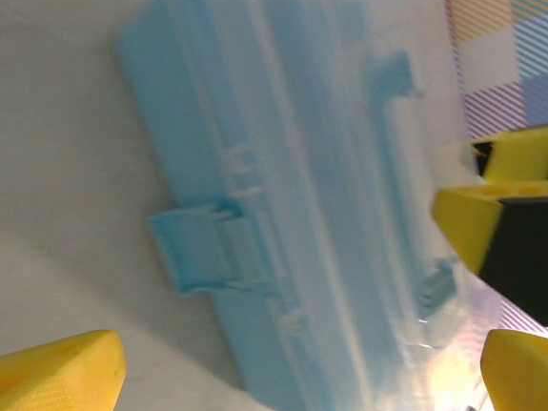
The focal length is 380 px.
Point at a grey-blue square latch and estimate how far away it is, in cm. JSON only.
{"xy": [208, 251], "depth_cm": 18.3}
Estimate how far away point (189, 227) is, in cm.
18.7
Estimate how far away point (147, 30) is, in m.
0.18
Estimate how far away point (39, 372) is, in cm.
6.9
